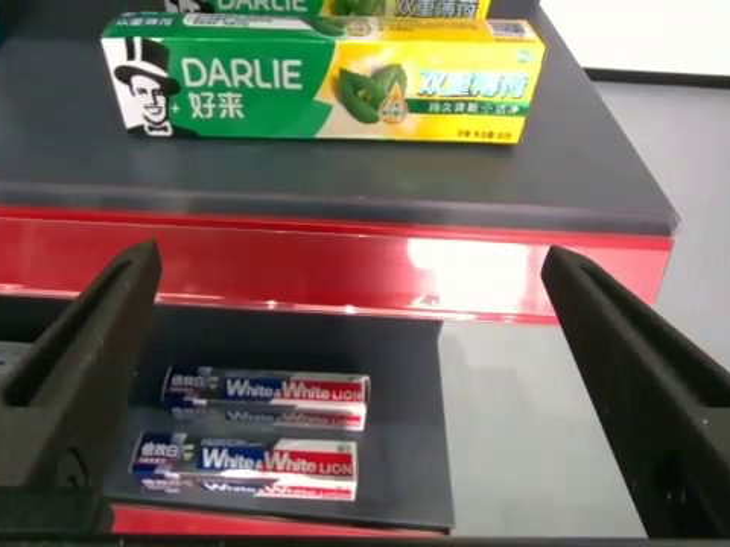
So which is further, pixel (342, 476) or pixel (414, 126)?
Pixel (342, 476).
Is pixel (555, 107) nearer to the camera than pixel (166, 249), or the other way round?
Pixel (166, 249).
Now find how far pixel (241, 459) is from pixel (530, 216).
42.7 cm.
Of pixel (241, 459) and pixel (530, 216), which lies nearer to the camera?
Pixel (530, 216).
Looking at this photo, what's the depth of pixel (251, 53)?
20.3 cm.
